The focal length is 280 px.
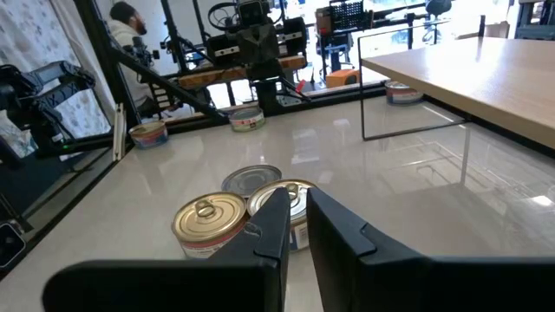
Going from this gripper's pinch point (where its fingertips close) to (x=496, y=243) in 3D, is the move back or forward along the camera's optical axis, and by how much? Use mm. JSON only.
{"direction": "forward", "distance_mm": 160}

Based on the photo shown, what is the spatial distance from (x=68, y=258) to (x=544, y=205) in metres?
0.559

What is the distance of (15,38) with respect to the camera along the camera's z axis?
186.0cm

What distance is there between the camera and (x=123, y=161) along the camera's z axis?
0.618 meters

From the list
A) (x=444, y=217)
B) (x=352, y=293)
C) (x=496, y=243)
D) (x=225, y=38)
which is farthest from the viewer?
(x=225, y=38)

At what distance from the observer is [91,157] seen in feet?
2.231

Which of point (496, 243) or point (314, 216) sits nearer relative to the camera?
point (314, 216)

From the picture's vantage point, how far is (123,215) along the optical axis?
424 millimetres

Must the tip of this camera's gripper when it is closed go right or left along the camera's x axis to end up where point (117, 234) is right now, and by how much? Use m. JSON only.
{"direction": "left", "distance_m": 0.227}

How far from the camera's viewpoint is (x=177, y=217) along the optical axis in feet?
1.068

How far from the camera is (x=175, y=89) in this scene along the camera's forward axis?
0.698m

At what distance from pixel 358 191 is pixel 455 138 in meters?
0.210

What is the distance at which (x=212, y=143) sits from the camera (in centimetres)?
61.8

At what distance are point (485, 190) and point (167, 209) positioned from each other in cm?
42.1

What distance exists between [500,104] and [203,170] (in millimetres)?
430

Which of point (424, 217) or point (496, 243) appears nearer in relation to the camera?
point (496, 243)

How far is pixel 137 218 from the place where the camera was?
0.411 m

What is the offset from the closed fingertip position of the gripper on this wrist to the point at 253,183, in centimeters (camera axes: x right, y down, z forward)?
(-4.4, 2.5, 32.7)

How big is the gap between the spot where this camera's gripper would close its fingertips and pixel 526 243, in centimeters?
28.1

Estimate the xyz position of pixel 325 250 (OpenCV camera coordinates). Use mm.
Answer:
(15, 28, 81)

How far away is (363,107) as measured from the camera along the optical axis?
65.4 cm

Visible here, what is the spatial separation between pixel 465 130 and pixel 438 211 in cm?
22.6

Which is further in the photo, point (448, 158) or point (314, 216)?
point (448, 158)

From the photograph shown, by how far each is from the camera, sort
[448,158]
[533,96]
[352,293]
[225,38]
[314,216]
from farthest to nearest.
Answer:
[225,38], [448,158], [533,96], [314,216], [352,293]

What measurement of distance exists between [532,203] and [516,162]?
0.089 metres

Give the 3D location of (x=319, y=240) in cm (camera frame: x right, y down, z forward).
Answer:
(1.4, 2.6, 8.6)

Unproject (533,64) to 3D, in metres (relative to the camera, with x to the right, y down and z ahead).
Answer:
(0.242, -0.084, 0.261)
